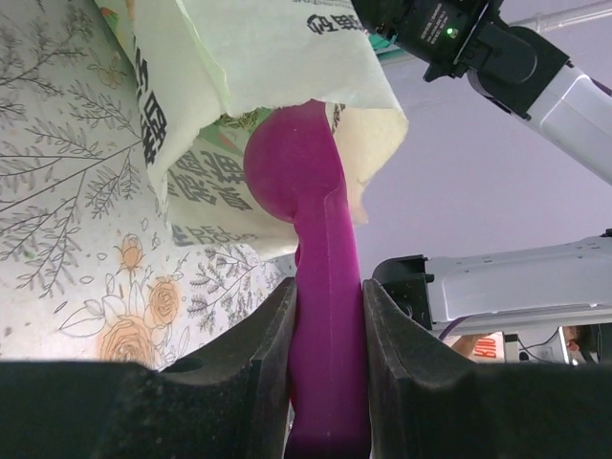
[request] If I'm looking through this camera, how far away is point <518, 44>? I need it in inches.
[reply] around 12.4 inches
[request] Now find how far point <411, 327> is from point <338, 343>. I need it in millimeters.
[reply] around 23 millimeters
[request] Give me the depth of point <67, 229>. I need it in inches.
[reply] around 7.8 inches
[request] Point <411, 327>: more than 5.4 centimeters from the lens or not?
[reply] yep
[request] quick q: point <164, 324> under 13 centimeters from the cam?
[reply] nope
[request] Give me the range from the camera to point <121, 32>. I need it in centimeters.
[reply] around 23.8 centimeters
